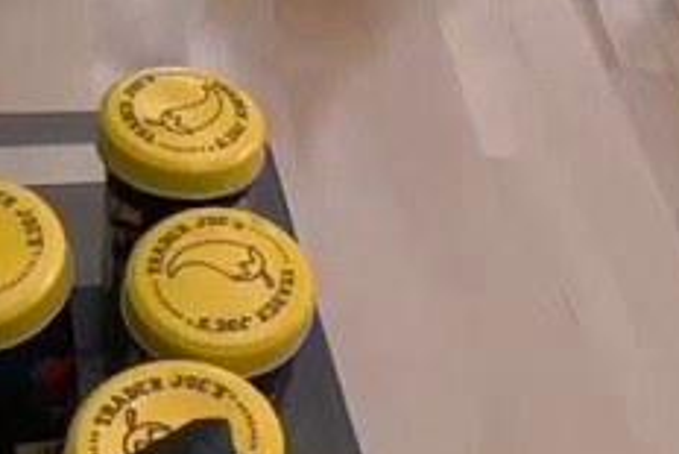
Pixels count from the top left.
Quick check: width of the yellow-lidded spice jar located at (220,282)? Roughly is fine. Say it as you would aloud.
Five centimetres.
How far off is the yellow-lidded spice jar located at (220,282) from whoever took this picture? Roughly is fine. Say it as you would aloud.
Twenty-five centimetres.
